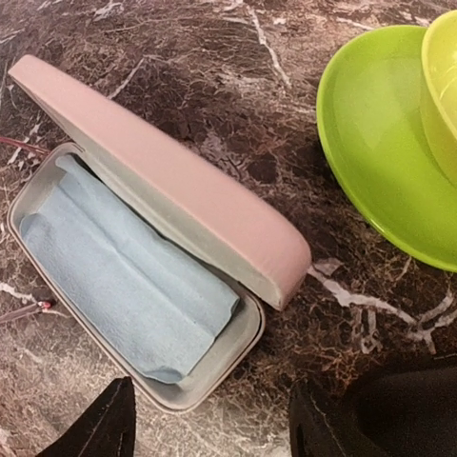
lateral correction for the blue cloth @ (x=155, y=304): left
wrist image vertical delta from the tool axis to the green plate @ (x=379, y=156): up by 5.6 cm
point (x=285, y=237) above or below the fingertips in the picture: above
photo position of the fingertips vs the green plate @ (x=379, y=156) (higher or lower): lower
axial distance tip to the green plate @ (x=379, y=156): 9.0 cm
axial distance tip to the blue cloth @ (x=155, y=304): 6.5 cm
